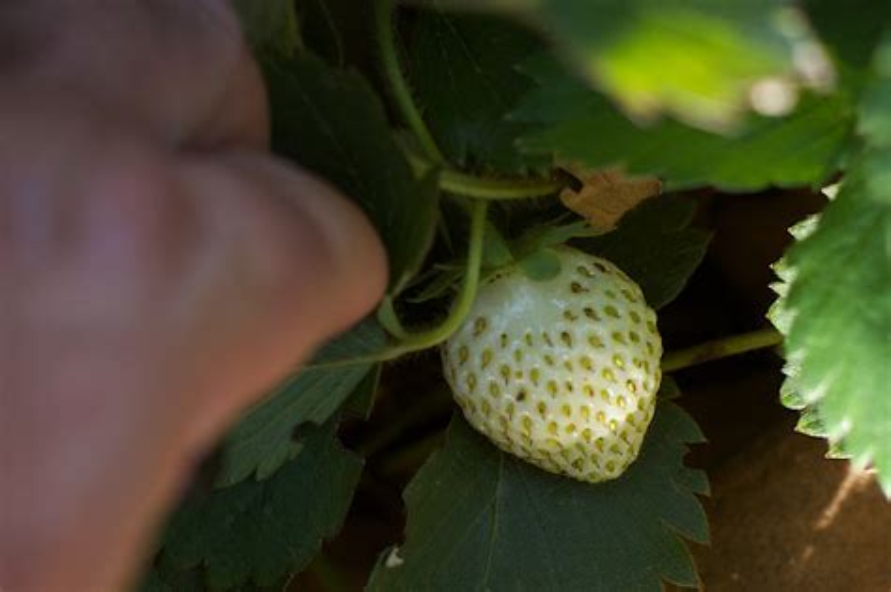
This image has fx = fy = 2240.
Relative to the camera, the unripe white strawberry located at 561,367 sits at a depth of 24.6 centimeters.
Relative to the camera, the spot at pixel 596,448 sits at a depth of 25.4 centimeters.
Of the pair the spot at pixel 59,412 and the dry brown leaf located at 608,196, the one farther out is the dry brown leaf located at 608,196.
In camera coordinates, the spot at pixel 664,230 has a depth of 27.4 centimeters.
The spot at pixel 651,217 lies at roughly 27.4 centimeters from the camera.
